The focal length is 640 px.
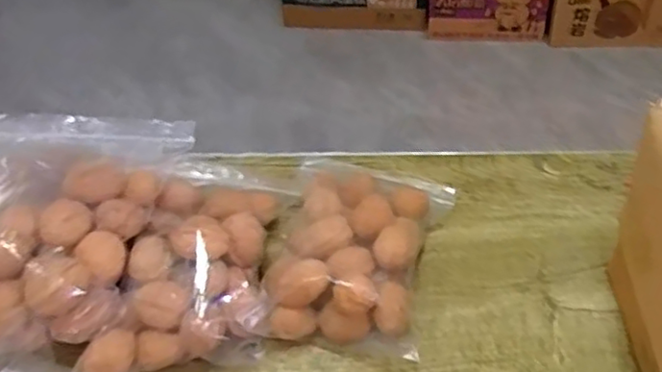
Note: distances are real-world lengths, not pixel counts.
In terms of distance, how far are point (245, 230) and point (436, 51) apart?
54.11 inches

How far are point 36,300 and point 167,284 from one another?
0.252 feet

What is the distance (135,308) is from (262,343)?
9.1 centimetres

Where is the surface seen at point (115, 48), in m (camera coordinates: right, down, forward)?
(-0.562, -0.382, 1.848)

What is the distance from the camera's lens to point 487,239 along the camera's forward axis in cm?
56.0

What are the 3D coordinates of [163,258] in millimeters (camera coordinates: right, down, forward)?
(-116, 49, 516)

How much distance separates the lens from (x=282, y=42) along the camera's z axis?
1.71 meters

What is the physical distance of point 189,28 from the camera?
75.13 inches

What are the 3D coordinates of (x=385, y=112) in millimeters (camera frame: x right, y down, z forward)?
(143, -186, 1601)

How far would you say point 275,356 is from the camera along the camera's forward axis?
0.51 metres

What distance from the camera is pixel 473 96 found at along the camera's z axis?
174.8cm

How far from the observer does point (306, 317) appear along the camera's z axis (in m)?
0.49

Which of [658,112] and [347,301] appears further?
[347,301]

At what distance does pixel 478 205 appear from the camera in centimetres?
58.6

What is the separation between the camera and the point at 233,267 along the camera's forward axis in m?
0.53

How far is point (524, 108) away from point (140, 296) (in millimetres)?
1506

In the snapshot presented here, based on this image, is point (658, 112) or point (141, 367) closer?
point (658, 112)

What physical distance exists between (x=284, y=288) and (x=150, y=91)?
151.2 cm

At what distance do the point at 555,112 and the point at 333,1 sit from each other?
740mm

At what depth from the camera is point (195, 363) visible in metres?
0.50
